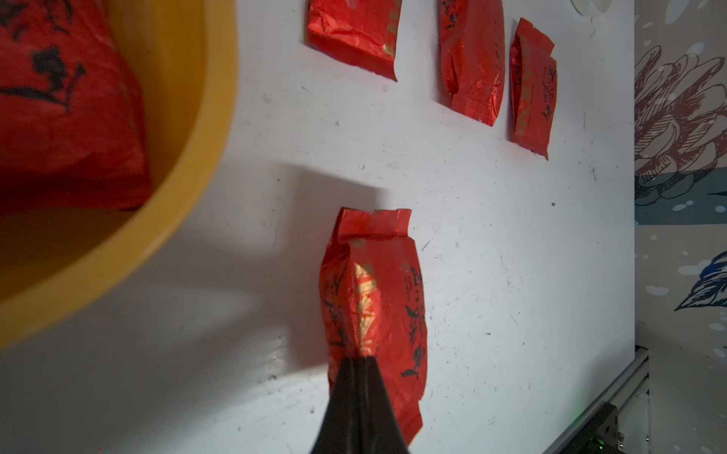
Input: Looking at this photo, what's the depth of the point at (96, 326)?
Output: approximately 8.7 cm
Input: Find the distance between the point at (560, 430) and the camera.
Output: approximately 28.1 cm
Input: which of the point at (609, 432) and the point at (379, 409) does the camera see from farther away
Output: the point at (609, 432)
